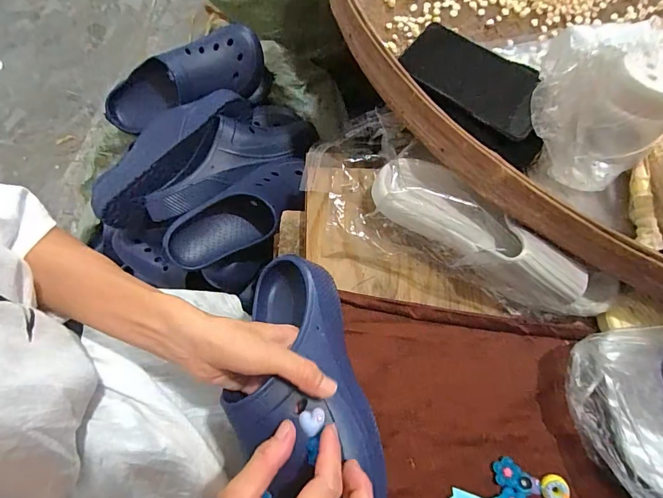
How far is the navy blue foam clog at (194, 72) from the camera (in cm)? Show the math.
Opposite edges: (104, 105), (264, 60)
True size: about 28.6 cm
Apparent size = sqrt((264 - 104)^2 + (105 - 60)^2) = 166 px
Focal length: about 390 px
Depth = focal length * true size / apparent size = 390 * 28.6 / 166 = 67.2 cm
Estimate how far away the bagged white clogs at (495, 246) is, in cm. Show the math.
Opposite edges: (379, 170), (598, 314)
True size: about 26.6 cm
Apparent size = sqrt((598 - 379)^2 + (314 - 170)^2) = 262 px
Depth = focal length * true size / apparent size = 390 * 26.6 / 262 = 39.6 cm
